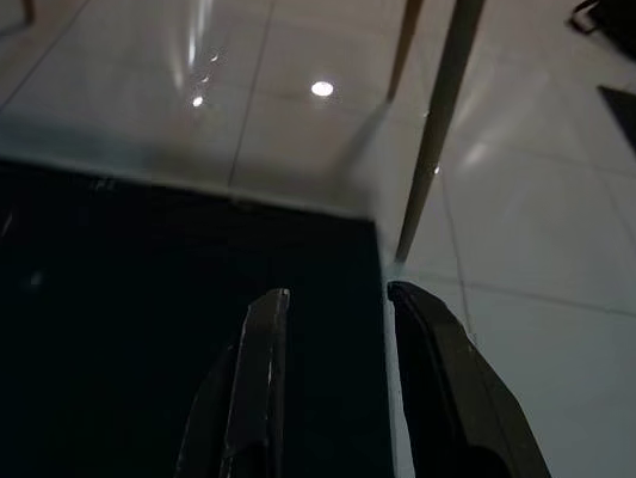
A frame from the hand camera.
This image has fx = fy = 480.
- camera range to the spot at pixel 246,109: 1.27 m
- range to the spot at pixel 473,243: 1.15 m
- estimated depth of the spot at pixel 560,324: 1.07 m
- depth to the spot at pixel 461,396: 0.07 m
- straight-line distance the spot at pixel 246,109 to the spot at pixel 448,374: 1.27 m
